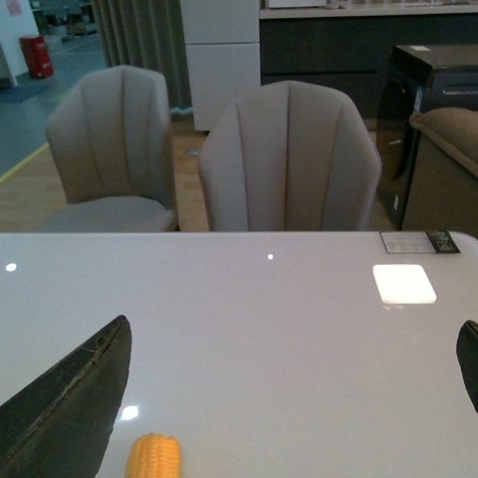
Query: Would the gripper still be short of the corn after advancing 10 inches in the direction it points?
Result: no
Query: Is the corn positioned to the left or right of the gripper in this frame? Reply in plain English.
Result: I'm going with left.
